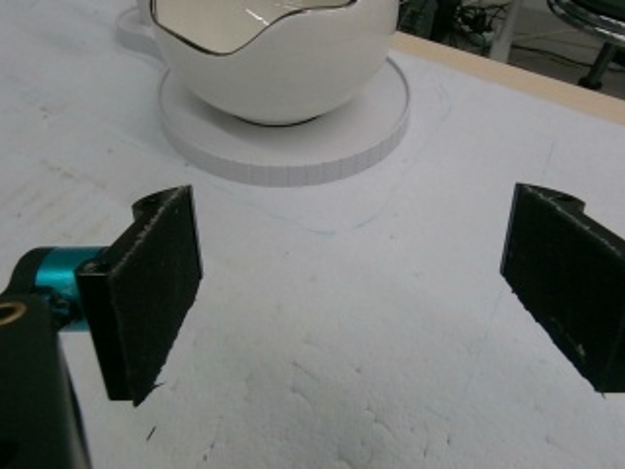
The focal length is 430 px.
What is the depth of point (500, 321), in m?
0.190
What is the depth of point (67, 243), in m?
0.209
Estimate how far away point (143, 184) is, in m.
0.238
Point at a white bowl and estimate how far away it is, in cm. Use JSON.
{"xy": [276, 59], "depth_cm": 19.2}
